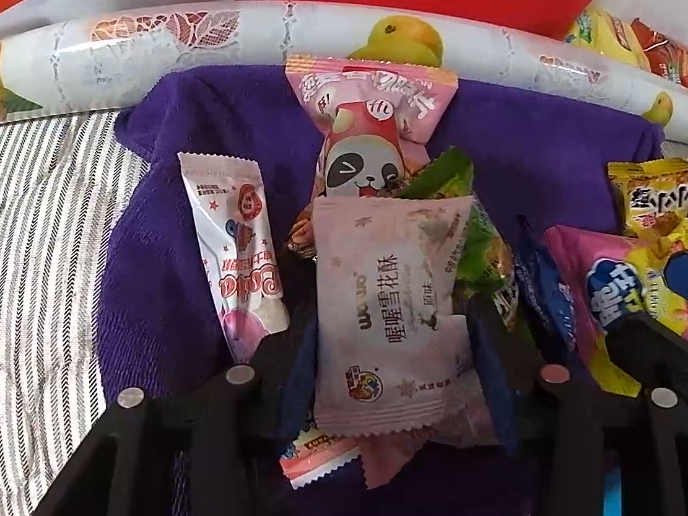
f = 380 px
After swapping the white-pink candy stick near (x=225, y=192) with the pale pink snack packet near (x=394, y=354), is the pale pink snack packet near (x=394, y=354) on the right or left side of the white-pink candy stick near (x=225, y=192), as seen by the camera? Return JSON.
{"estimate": "left"}
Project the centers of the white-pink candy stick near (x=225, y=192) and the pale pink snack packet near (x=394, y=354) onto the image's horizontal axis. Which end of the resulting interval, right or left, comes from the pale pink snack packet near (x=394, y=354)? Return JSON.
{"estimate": "right"}
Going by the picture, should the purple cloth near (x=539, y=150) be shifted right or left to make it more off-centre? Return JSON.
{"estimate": "right"}
